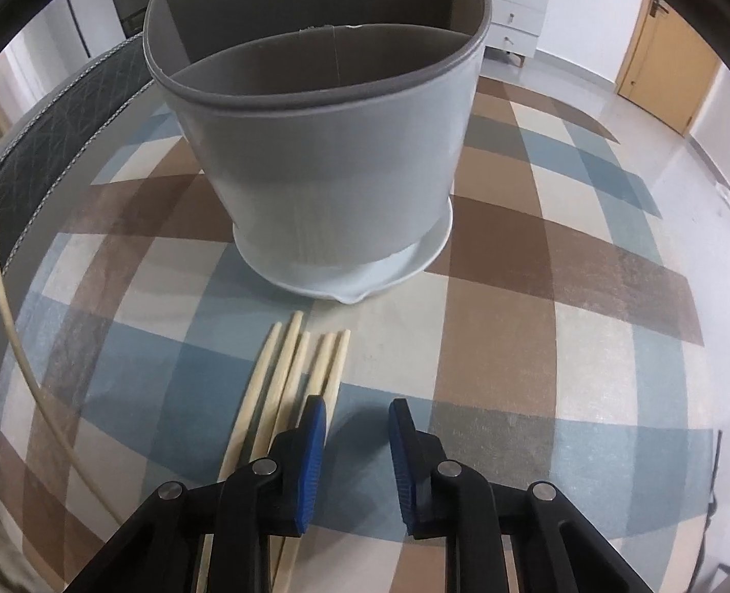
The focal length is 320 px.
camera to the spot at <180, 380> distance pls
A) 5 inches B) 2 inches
A
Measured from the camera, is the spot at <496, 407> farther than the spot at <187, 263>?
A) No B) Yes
A
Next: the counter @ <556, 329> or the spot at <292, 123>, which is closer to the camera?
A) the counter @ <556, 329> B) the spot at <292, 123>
B
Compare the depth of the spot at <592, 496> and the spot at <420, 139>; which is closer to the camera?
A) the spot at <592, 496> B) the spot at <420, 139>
B
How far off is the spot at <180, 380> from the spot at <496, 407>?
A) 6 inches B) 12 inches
A
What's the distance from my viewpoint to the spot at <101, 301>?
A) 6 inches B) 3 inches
A
